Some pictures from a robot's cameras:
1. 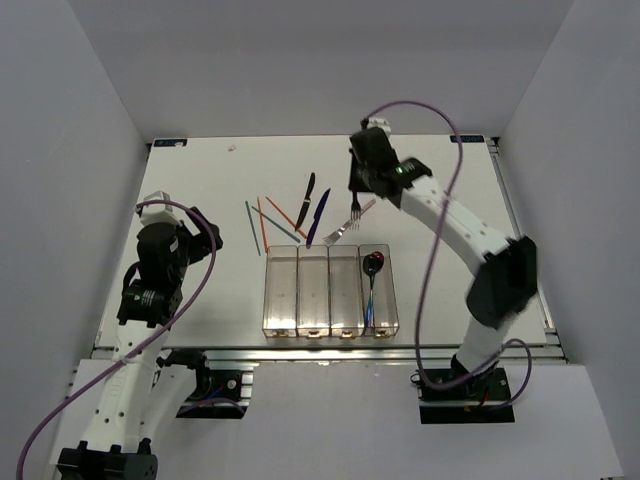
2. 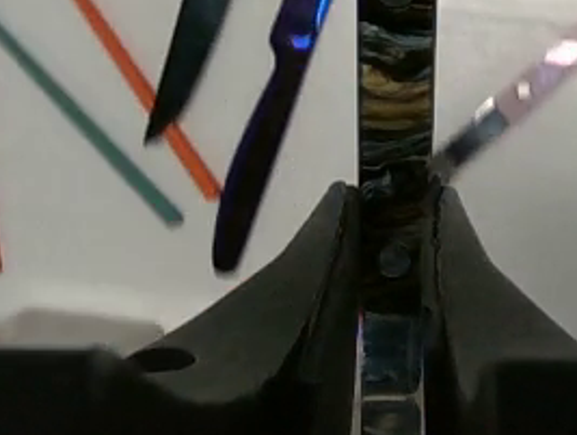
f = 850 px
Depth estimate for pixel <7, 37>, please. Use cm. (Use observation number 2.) 40.3
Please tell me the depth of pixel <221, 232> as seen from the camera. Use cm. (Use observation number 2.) 38.0
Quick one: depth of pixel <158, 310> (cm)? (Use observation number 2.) 39.8
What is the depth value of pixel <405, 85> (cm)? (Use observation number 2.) 12.2
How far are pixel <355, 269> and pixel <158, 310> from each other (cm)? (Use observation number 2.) 29.2
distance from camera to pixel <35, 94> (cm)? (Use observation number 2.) 40.2
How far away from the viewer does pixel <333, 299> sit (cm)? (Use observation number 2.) 9.8
